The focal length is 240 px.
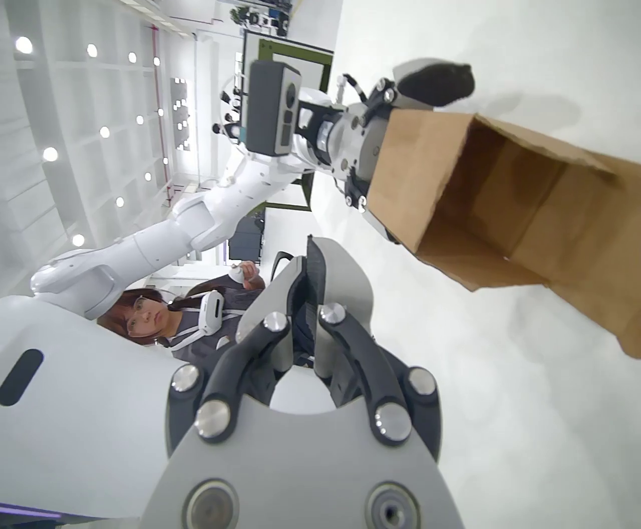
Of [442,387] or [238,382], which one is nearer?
[238,382]

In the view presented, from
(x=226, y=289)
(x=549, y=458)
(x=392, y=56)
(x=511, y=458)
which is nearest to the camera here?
(x=549, y=458)

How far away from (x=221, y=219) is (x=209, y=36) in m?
6.876

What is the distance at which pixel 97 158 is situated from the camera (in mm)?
4587

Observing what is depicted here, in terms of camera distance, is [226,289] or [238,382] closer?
[238,382]

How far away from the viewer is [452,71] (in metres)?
0.147

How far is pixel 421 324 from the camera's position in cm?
25.9

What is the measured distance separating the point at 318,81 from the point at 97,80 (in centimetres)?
605.9

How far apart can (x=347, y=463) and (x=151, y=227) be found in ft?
1.819

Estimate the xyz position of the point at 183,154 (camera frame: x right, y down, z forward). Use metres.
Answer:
(-3.466, -2.593, 6.273)

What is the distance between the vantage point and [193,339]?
0.813 meters

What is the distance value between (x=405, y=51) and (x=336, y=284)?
1.110 feet

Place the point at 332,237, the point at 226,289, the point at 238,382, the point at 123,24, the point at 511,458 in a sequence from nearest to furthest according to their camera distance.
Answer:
the point at 238,382
the point at 511,458
the point at 332,237
the point at 226,289
the point at 123,24

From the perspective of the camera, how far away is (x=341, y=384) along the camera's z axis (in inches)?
3.15

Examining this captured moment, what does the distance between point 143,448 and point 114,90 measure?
7005mm

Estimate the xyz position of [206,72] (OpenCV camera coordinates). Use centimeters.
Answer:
(-247.8, -416.6, 535.6)

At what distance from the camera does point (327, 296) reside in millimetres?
90

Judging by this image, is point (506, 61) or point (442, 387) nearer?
point (506, 61)

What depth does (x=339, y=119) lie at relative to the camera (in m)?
0.243

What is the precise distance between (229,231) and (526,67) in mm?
478

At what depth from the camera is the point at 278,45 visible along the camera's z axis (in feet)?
2.636

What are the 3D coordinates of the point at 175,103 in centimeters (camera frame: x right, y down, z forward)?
(-344.7, -368.8, 576.3)

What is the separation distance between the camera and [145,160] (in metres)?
5.842
